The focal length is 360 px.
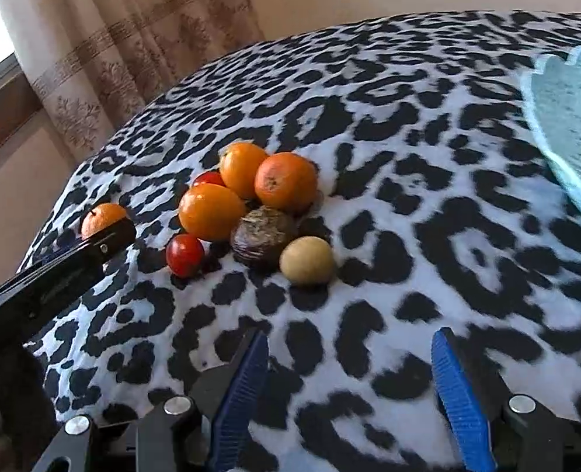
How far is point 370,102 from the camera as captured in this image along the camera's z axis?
0.929 feet

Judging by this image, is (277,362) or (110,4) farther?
(110,4)

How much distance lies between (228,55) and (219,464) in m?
0.609

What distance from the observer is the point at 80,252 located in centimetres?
15.2

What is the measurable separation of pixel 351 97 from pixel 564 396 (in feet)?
0.909

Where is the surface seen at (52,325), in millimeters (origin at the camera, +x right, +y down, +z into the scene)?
(-206, 72, 251)

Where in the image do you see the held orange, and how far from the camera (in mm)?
(104, 215), 222 mm

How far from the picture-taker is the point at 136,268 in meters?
0.257

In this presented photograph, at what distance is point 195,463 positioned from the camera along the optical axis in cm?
6.3

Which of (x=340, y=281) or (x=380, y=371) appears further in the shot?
(x=340, y=281)

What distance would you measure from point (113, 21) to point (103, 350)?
0.763m

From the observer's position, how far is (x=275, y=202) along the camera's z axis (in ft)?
0.718

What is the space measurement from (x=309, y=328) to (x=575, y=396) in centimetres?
12.7

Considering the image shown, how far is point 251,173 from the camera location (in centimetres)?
24.1

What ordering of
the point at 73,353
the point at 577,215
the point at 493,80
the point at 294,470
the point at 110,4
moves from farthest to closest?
1. the point at 110,4
2. the point at 493,80
3. the point at 73,353
4. the point at 577,215
5. the point at 294,470

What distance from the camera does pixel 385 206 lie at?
0.679 ft

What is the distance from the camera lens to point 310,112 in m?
0.304

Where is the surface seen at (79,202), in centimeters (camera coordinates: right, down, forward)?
(-25.1, -4.0, 37.1)
